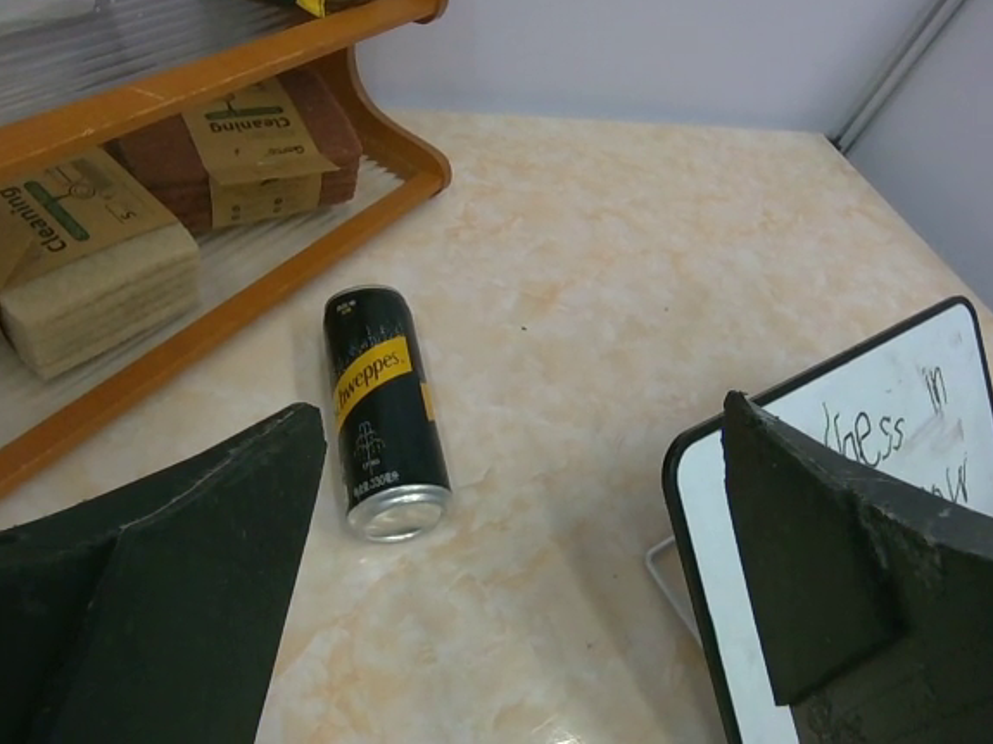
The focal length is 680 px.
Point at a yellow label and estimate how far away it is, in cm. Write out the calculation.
Pixel: (387, 359)
Edges: (334, 404), (407, 346)
Size in pixels = √((407 - 334)² + (404 - 346)²) = 93 px
Physical size ≈ 5.3 cm
Distance = focal length × physical size / size in pixels = 680 × 5.3 / 93 = 38.8 cm
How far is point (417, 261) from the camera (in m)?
0.526
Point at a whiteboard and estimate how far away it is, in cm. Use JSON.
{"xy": [905, 403], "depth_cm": 39.1}
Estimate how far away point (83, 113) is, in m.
0.299
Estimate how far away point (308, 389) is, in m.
0.425
